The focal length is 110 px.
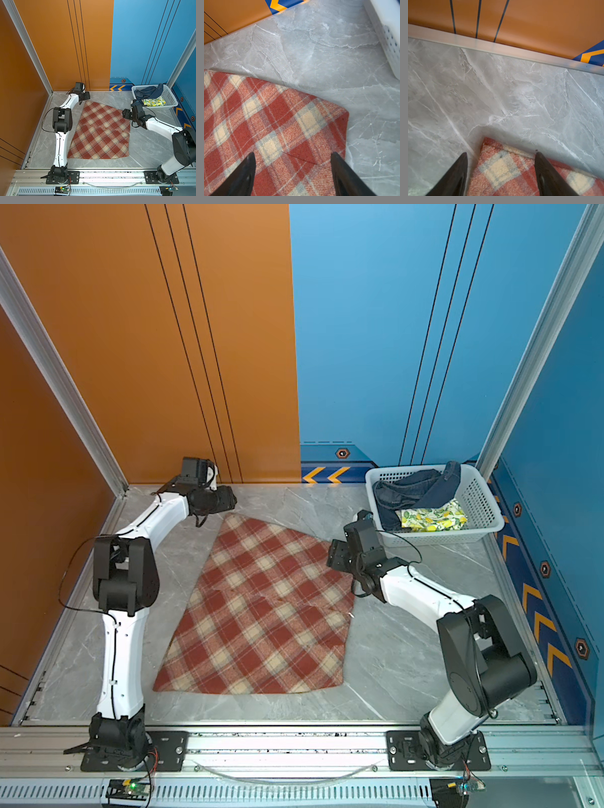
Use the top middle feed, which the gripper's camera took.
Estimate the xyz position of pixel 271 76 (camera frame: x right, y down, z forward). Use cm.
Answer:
(-7.5, -4.9, 26.3)

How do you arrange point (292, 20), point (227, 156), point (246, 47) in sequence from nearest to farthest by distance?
point (227, 156), point (292, 20), point (246, 47)

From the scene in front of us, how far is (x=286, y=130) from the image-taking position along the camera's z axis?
206mm

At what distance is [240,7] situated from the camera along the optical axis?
0.326 m

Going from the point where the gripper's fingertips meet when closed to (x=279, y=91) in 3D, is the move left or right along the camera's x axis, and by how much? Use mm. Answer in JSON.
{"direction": "left", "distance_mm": 39}

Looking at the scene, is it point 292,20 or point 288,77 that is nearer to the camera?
point 288,77

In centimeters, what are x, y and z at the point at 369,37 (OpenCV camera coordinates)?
(12.7, -10.8, 21.6)

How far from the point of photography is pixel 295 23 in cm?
28.5

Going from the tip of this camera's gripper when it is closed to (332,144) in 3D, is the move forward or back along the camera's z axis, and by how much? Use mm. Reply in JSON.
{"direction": "forward", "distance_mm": 77}

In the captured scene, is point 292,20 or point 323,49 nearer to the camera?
point 323,49

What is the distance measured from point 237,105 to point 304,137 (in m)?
0.176

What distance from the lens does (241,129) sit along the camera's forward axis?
0.228 metres

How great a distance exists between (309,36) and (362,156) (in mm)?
243

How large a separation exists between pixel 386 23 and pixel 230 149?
0.310 m

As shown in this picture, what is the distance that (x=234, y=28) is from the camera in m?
0.389

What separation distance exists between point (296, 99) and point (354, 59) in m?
0.129

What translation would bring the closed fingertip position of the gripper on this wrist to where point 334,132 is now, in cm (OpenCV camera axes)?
(5.8, 0.1, 8.1)

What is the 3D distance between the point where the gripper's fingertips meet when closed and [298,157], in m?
0.102

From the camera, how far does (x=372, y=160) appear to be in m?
0.167

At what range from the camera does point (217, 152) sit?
233mm

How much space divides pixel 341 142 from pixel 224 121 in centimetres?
25.9

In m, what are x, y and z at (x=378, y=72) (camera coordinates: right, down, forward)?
(0.127, -0.040, 0.195)

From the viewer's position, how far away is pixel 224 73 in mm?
285

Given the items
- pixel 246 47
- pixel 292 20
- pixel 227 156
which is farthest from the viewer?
pixel 246 47

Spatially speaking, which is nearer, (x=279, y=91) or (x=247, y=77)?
(x=279, y=91)

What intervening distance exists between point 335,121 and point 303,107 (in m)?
0.057

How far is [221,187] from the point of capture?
0.058 m
